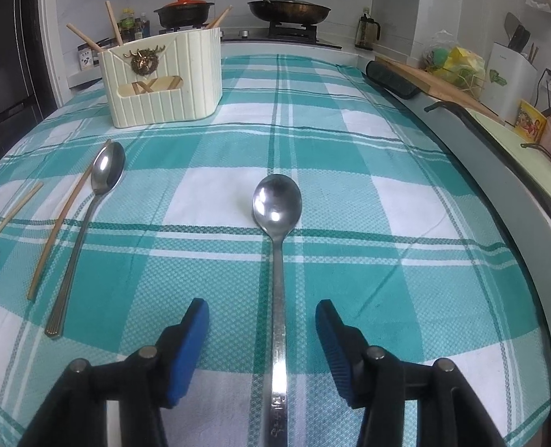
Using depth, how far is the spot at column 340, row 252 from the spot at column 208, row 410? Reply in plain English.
Straight line: 5.0 inches.
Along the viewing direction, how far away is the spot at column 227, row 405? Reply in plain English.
It's 3.7 inches away.
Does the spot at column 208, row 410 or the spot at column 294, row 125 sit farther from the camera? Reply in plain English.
The spot at column 294, row 125 is more distant.
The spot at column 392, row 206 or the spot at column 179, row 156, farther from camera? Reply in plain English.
The spot at column 179, row 156, by depth.
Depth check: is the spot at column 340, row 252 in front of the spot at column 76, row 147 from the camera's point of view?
Yes
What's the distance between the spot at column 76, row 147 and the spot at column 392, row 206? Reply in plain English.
Close to 15.8 inches.
